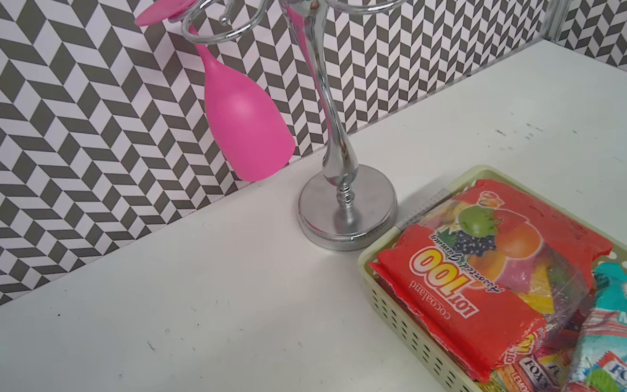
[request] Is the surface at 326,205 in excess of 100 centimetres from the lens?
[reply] No.
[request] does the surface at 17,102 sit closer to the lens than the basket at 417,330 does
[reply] No.
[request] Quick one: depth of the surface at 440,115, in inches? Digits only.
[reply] 23.9
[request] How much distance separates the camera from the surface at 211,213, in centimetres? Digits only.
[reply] 53.6
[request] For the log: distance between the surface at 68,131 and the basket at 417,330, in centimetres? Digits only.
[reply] 44.9
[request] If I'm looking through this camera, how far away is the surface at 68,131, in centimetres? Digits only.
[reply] 41.5
